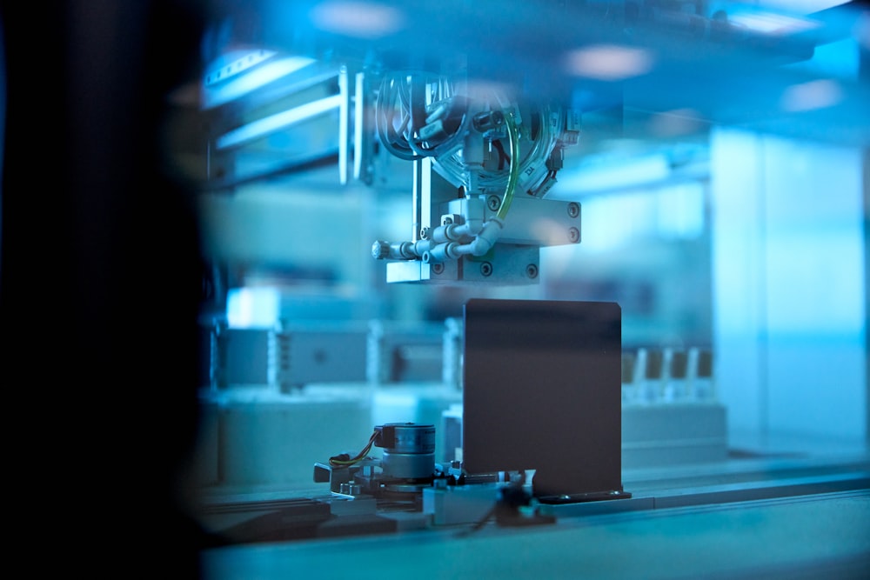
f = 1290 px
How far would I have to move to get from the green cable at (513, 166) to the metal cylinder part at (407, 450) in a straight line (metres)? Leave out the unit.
0.228

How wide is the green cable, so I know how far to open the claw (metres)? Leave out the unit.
0.006

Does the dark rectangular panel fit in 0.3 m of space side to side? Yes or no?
yes

